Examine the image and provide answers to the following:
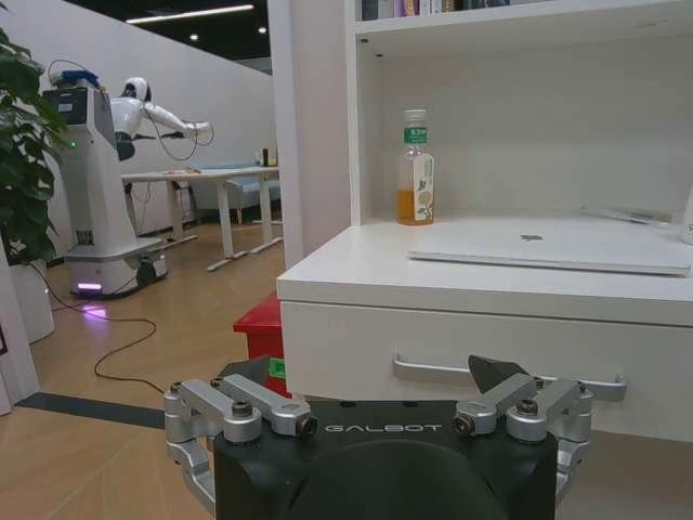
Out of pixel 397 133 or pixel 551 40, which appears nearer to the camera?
pixel 551 40

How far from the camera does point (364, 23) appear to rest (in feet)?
2.141

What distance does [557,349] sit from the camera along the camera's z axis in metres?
0.394

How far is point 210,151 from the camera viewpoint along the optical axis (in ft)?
16.135

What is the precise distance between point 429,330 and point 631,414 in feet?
0.657

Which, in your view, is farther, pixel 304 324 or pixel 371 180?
pixel 371 180

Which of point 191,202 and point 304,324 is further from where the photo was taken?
point 191,202

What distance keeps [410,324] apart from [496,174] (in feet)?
1.841

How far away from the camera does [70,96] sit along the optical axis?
2291 millimetres

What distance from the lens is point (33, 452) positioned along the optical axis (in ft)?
4.048

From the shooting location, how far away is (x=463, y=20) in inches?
24.24

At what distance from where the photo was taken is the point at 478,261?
18.88 inches

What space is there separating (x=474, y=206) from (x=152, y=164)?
156.19 inches

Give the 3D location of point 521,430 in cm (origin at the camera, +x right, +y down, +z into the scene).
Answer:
(5.5, 5.2, 13.4)

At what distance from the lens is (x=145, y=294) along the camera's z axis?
258.7 centimetres

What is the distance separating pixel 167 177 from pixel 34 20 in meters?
1.483

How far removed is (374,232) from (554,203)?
41.8 cm

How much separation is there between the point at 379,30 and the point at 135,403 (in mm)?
1403

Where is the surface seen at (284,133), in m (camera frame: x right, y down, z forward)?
(-0.144, -0.294, 0.951)

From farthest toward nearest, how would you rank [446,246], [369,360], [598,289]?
[446,246], [369,360], [598,289]

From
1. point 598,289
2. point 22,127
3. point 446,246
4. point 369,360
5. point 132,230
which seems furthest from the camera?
point 132,230

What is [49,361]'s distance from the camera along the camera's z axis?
178.8cm

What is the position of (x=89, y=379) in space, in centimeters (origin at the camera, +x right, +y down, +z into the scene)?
(-99.8, 44.0, 162.7)
